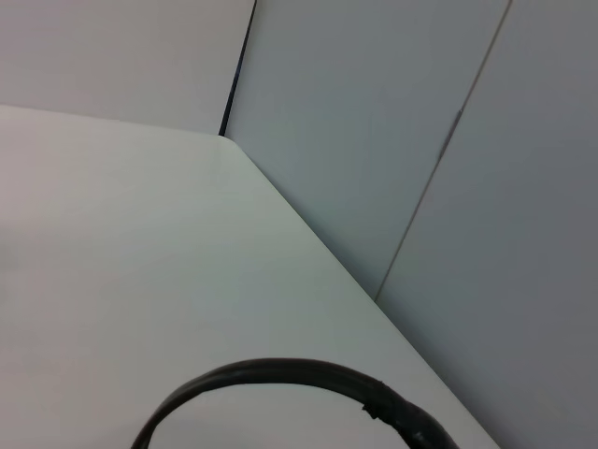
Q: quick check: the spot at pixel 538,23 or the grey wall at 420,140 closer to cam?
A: The spot at pixel 538,23
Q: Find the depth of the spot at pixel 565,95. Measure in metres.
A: 0.417 m
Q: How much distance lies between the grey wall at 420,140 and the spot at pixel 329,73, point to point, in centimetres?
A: 16.8 cm
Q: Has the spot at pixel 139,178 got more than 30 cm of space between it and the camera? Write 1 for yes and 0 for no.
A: 1
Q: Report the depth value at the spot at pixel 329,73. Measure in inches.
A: 25.5 in
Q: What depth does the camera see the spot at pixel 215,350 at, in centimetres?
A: 42.9 cm
